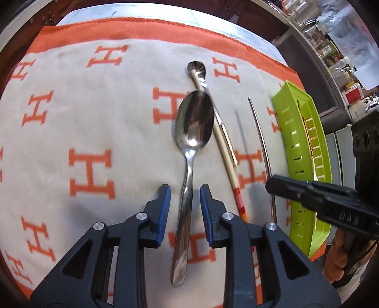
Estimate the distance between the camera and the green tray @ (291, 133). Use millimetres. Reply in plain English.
Estimated at 175 mm.

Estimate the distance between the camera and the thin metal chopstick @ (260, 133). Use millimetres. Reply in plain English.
Estimated at 171 mm.

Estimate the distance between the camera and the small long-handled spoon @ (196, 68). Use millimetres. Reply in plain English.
Estimated at 159 mm.

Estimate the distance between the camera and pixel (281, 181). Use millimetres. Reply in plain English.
Estimated at 112 mm.

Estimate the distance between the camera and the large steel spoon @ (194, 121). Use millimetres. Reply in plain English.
Estimated at 126 mm.

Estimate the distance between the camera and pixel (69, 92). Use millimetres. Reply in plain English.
Estimated at 112 mm.

